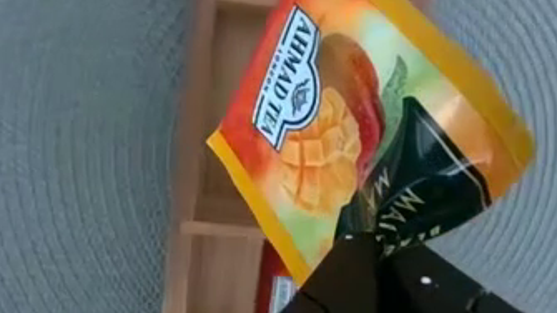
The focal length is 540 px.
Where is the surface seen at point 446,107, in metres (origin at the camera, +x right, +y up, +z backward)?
(0.029, 0.008, -0.090)

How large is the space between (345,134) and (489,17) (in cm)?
15.1

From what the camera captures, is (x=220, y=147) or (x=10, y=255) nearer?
(x=220, y=147)

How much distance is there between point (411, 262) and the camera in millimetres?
87

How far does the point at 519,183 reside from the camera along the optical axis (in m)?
0.241

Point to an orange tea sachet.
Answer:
(336, 135)

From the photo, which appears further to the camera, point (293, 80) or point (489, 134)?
point (293, 80)

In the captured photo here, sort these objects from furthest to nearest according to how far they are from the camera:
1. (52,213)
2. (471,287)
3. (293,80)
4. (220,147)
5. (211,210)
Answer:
(52,213) > (211,210) > (220,147) > (293,80) > (471,287)

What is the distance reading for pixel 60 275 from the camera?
0.226m

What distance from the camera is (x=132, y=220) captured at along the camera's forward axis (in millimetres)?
225

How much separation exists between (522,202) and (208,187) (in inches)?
5.82

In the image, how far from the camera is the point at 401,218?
9.8 centimetres

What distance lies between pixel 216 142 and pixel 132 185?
0.304ft

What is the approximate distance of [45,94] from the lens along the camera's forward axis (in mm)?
213

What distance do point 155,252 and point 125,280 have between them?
0.056ft

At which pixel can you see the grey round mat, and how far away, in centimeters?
[37, 100], 21.3 centimeters

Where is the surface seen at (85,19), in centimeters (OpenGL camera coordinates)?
(-7.2, 5.1, -20.9)

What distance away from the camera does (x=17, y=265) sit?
0.223 m

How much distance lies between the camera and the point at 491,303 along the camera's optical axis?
7.0 cm
